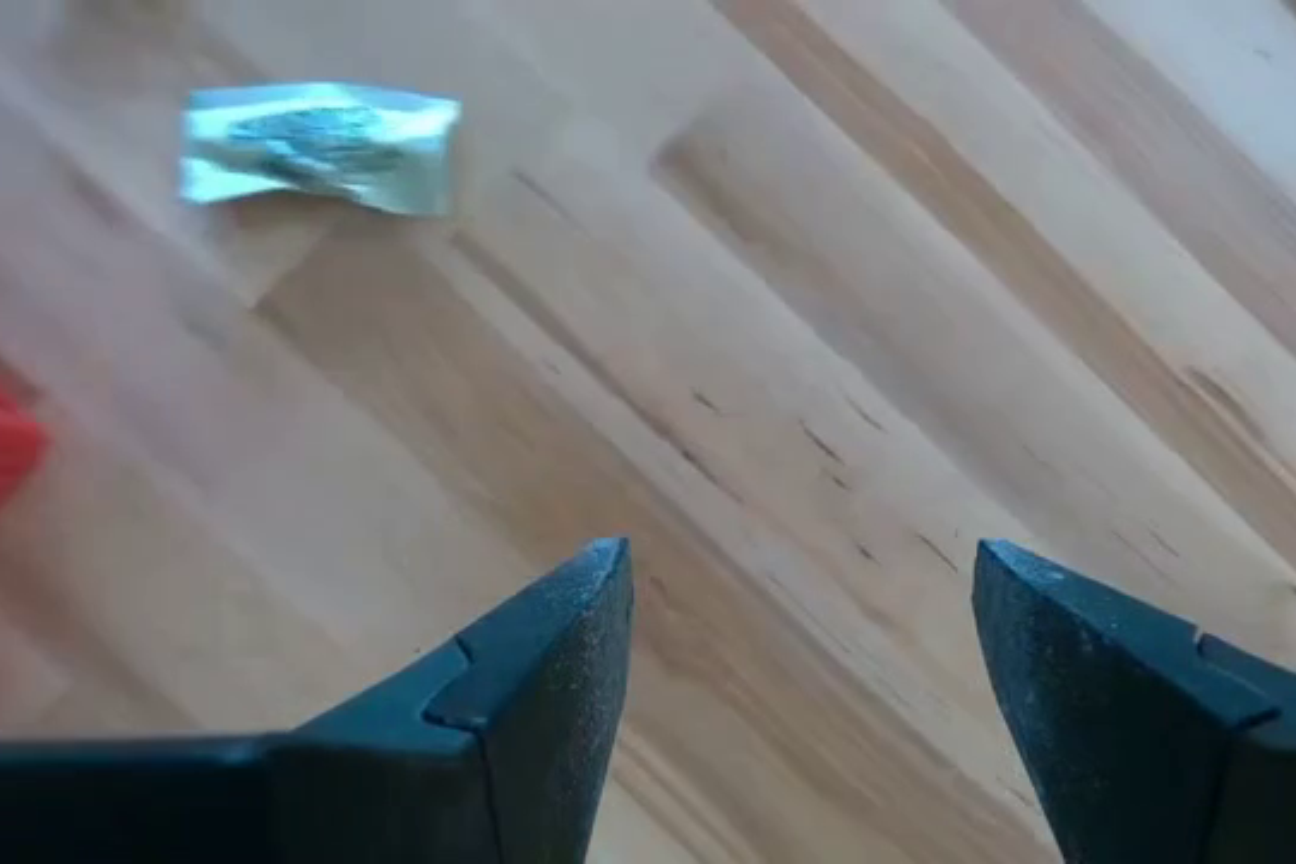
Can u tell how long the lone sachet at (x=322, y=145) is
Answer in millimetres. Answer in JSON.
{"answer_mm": 61}
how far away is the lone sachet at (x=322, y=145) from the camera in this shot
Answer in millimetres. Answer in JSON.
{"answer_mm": 183}
